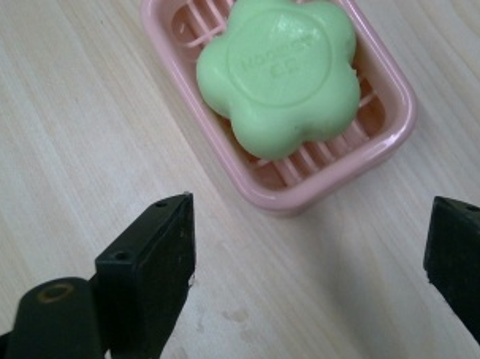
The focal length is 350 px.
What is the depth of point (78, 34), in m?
0.187
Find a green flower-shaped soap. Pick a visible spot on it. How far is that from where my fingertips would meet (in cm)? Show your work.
Where the fingertips would meet: pixel (303, 216), depth ≈ 11.2 cm
Green flower-shaped soap: pixel (281, 73), depth ≈ 12.4 cm
Forward = object depth - fingertip depth = 12.4 - 11.2 = 1.2 cm
Right of the fingertips ≈ -0.7 cm
Down from the fingertips ≈ -5.1 cm
Total distance = √(forward² + right² + down²) = √(1.2² + (-0.7)² + (-5.1)²) = 5.3 cm
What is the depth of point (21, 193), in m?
0.178
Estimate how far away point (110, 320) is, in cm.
6.7
